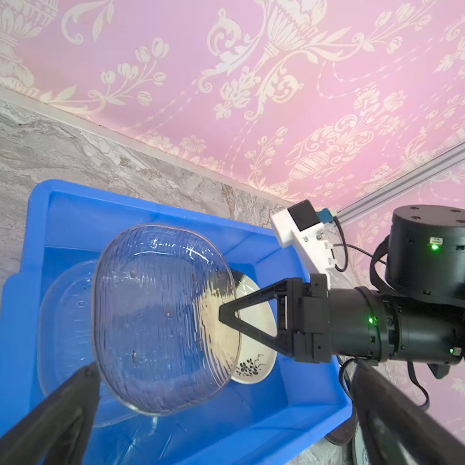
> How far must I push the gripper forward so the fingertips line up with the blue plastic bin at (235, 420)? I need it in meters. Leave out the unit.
0.127
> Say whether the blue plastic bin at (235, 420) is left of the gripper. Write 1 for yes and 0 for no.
0
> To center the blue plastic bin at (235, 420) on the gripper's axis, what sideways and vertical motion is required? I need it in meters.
right: 0.012, then down: 0.260
